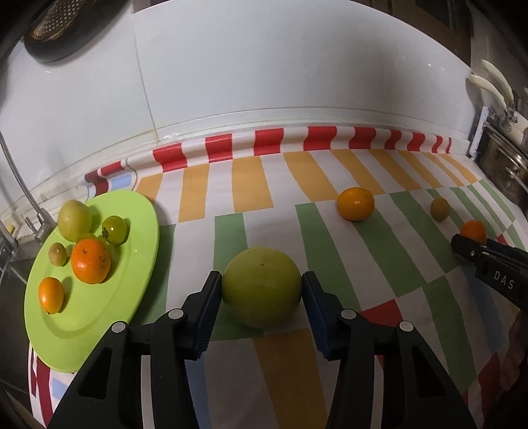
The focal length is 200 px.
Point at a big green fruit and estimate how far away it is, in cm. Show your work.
Position in the image: (261, 280)
Edges: (221, 287), (301, 287)
Size in the image = 301 - 221 = 80 px
Actual size: about 4.3 cm
Depth = focal length * actual size / size in the image = 200 * 4.3 / 80 = 10.8 cm
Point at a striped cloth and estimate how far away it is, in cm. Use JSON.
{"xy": [226, 194], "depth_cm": 21.4}
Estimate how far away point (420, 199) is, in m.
0.19
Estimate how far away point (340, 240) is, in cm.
16.3
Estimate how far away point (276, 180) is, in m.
0.23
